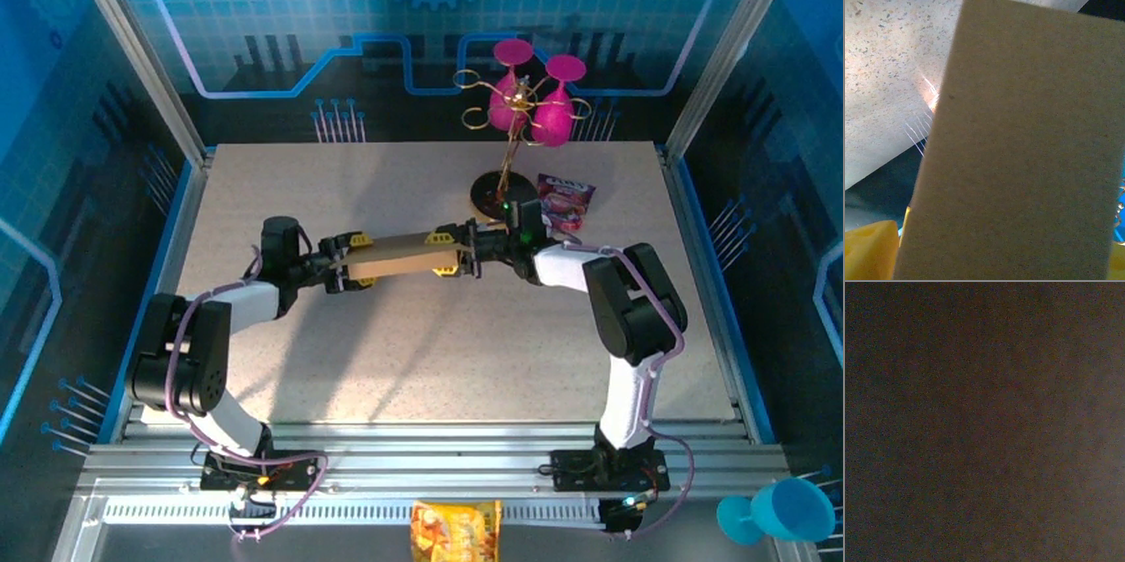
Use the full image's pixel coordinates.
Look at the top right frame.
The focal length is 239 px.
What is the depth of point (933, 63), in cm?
25.4
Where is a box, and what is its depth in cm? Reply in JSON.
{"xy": [1028, 159], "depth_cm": 5.2}
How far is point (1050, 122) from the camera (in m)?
0.053
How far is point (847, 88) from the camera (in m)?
0.190
